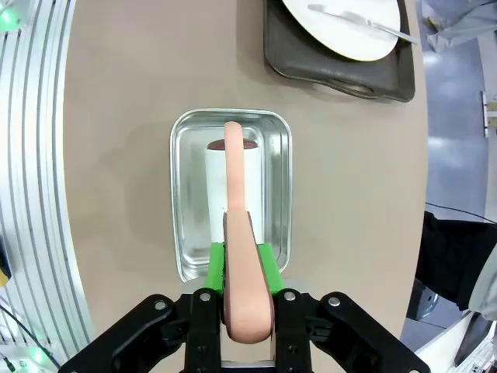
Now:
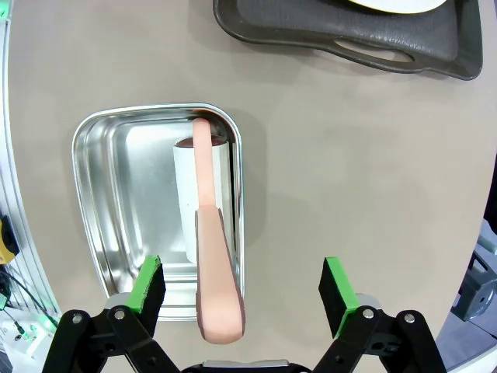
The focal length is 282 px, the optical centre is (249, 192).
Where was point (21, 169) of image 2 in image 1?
[71, 163]
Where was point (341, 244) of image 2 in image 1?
[336, 221]
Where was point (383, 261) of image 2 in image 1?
[363, 234]
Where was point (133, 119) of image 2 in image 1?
[199, 123]
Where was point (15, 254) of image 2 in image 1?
[8, 278]
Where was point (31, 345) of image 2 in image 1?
out of view
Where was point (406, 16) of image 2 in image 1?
[366, 63]
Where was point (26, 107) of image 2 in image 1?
[87, 105]
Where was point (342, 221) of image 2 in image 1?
[336, 203]
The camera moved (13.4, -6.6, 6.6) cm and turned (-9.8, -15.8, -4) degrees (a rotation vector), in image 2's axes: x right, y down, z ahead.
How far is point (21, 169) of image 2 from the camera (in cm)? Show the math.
In image 1: (71, 163)
Lens distortion: too large to triangulate
Depth ≈ 23.2 cm
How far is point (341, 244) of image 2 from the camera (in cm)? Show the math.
In image 1: (336, 221)
Lens distortion: small
Without the rotation = (336, 221) rotated by (9.8, 15.8, 4) degrees = (430, 183)
Disparity in x = 430 − 341 = 89 px
Pixels from centre = 430 − 249 = 181 px
Depth = (focal length × move right − pixels from centre × move ahead) ÷ disparity = (282 × 13.4 − 181 × 6.6) ÷ 89 = (3778.8 − 1194.6) ÷ 89 = 2584.2 ÷ 89 = 29.0 cm
